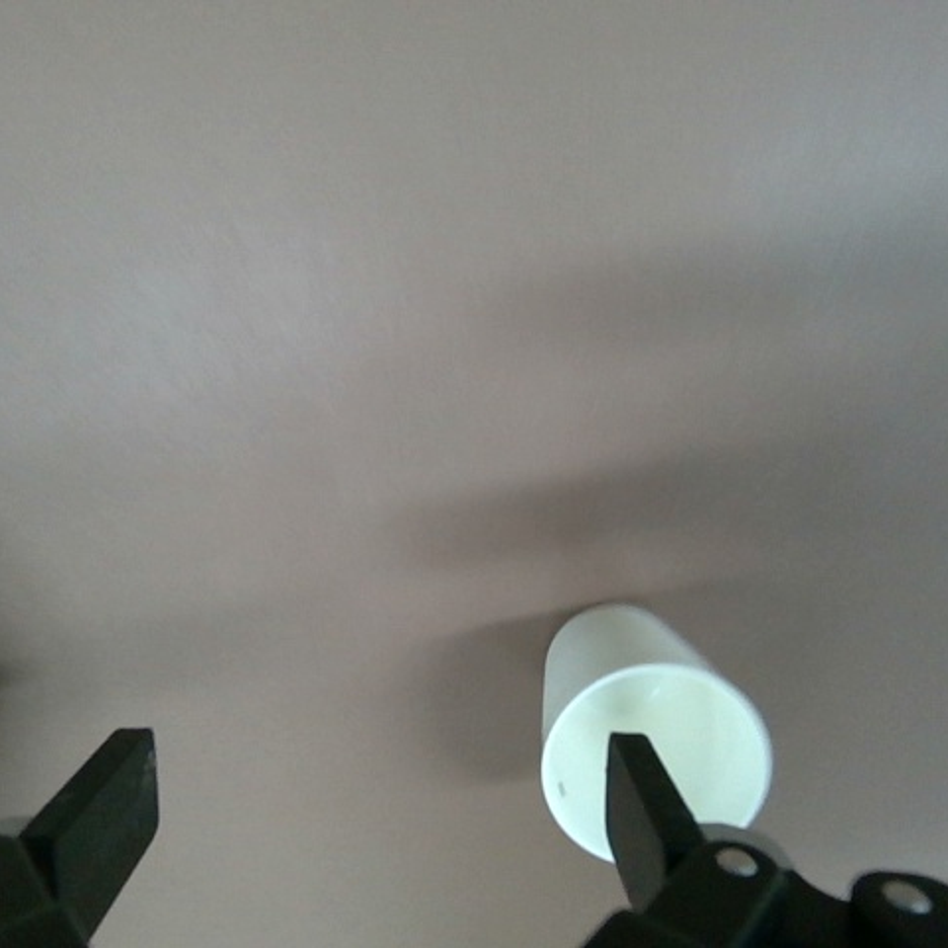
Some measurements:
[request] So how far away from us is the cup at 623,672 in this picture?
a. 4.7 inches b. 6.8 inches c. 9.9 inches d. 14.3 inches
[reply] c
[request] The cup at 623,672, left of the hand or right of it?
a. left b. right
[reply] b
